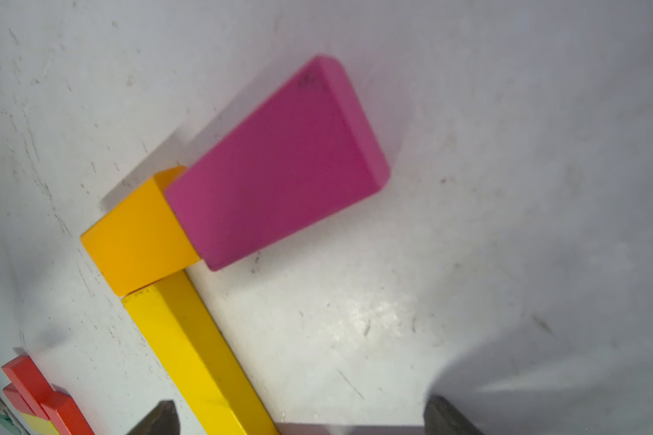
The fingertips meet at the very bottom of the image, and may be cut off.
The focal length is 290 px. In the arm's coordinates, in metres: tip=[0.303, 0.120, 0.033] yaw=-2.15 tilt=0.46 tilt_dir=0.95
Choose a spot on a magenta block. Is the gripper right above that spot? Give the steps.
Magenta block: pixel (299, 162)
Where the gripper would land: (325, 367)
Offset right in the image: about -0.003 m
Offset up in the image: about 0.074 m
Image right, in the arm's axes = (cos(yaw), sin(yaw)) = (cos(-2.15), sin(-2.15)) = (-0.547, -0.837)
Image up, in the arm's axes = (-sin(yaw), cos(yaw)) = (0.837, -0.547)
Move = offset right * image right + offset up * image up = -0.003 * (-0.547, -0.837) + 0.074 * (0.837, -0.547) = (0.064, -0.038) m
Goal = tip + move = (0.303, 0.120) + (0.064, -0.038) = (0.367, 0.082) m
Distance to move = sqrt(0.064^2 + (-0.038)^2) = 0.074 m
Lined up (within 0.02 m)? 0.074 >= 0.02, so no
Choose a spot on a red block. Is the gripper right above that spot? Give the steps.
Red block: pixel (22, 372)
Where the gripper would land: (325, 367)
Offset right in the image: about -0.292 m
Offset up in the image: about -0.131 m
Image right, in the arm's axes = (cos(yaw), sin(yaw)) = (cos(-2.15), sin(-2.15)) = (-0.547, -0.837)
Image up, in the arm's axes = (-sin(yaw), cos(yaw)) = (0.837, -0.547)
Move = offset right * image right + offset up * image up = -0.292 * (-0.547, -0.837) + (-0.131) * (0.837, -0.547) = (0.050, 0.316) m
Goal = tip + move = (0.303, 0.120) + (0.050, 0.316) = (0.353, 0.436) m
Distance to move = sqrt(0.050^2 + 0.316^2) = 0.320 m
Lined up (within 0.02 m)? 0.320 >= 0.02, so no
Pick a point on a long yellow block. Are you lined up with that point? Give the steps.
Long yellow block: pixel (168, 312)
Where the gripper would land: (325, 367)
Offset right in the image: about -0.060 m
Offset up in the image: about 0.015 m
Image right, in the arm's axes = (cos(yaw), sin(yaw)) = (cos(-2.15), sin(-2.15)) = (-0.547, -0.837)
Image up, in the arm's axes = (-sin(yaw), cos(yaw)) = (0.837, -0.547)
Move = offset right * image right + offset up * image up = -0.060 * (-0.547, -0.837) + 0.015 * (0.837, -0.547) = (0.045, 0.042) m
Goal = tip + move = (0.303, 0.120) + (0.045, 0.042) = (0.348, 0.162) m
Distance to move = sqrt(0.045^2 + 0.042^2) = 0.062 m
Lined up (within 0.02 m)? 0.062 >= 0.02, so no
